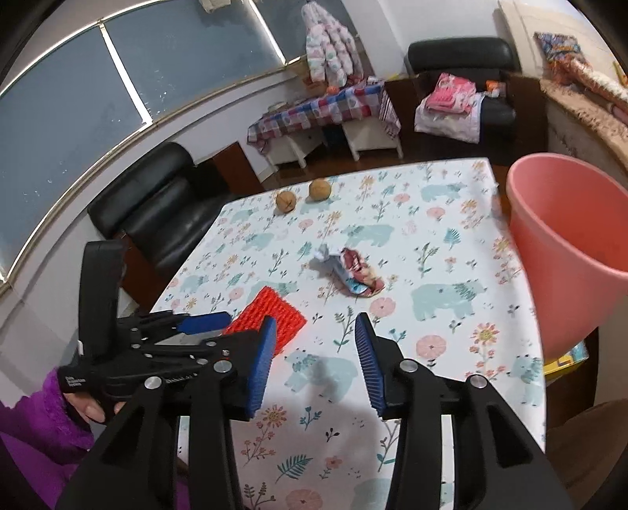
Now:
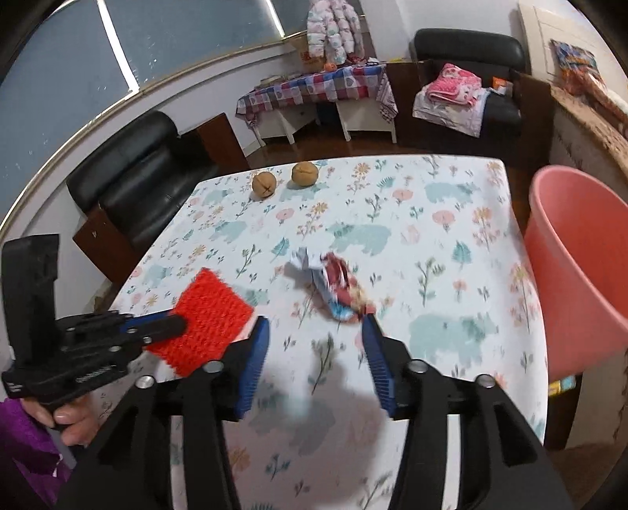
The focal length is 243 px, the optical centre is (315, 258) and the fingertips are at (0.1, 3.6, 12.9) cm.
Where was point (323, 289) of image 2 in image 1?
[341, 272]
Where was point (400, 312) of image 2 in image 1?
[404, 284]
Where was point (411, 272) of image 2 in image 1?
[410, 255]
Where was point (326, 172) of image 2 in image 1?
[338, 186]
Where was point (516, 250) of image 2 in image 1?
[497, 229]
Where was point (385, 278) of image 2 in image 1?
[390, 262]
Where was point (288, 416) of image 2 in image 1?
[318, 372]
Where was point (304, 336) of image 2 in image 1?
[329, 311]
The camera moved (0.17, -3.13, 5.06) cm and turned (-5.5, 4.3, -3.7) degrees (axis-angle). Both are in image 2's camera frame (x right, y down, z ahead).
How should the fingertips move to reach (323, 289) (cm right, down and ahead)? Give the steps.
Match in image 1: (341, 272)
Lens distortion: small
Without the rotation = (341, 272) rotated by (5.5, -4.3, 3.7) degrees = (322, 250)
Shift in y = 250 - 289 = -39 px
Pixels from centre = 250 - 258 = -8 px
Depth = (focal length × move down - pixels from centre × move ahead) / shift = (243 × (-3.13) - (-8) × 5.06) / (-39) = (-760.59 - (-40.48)) / (-39) = -720.11 / (-39) = 18.5 cm
Right of the camera = (x - centre x) × depth / focal length = (323 - 315) × 18.5 / 243 = 0.6 cm
Down from the camera = (y - centre y) × depth / focal length = (289 - 258) × 18.5 / 243 = 2.4 cm
Offset = (right, down, depth) - fingertips = (0.6, 2.4, 18.5) - (0.1, 3.6, 12.9) = (0.5, -1.2, 5.6) cm
Would the fingertips close on that exact spot? no
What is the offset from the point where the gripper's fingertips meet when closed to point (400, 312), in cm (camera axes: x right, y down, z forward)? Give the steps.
Match in image 1: (404, 284)
Lens distortion: small
Without the rotation = (404, 284) rotated by (5.5, -4.3, 3.7) degrees = (382, 265)
Shift in y = 265 - 312 = -47 px
Pixels from centre = 265 - 258 = 7 px
Depth = (focal length × move down - pixels from centre × move ahead) / shift = (243 × (-3.13) - 7 × 5.06) / (-47) = (-760.59 - 35.42) / (-47) = -796.01 / (-47) = 16.9 cm
Right of the camera ≈ 6.3 cm
Down from the camera ≈ 4.0 cm
Offset = (right, down, depth) - fingertips = (6.3, 4.0, 16.9) - (0.1, 3.6, 12.9) = (6.2, 0.4, 4.0) cm
Would the fingertips close on that exact spot? no
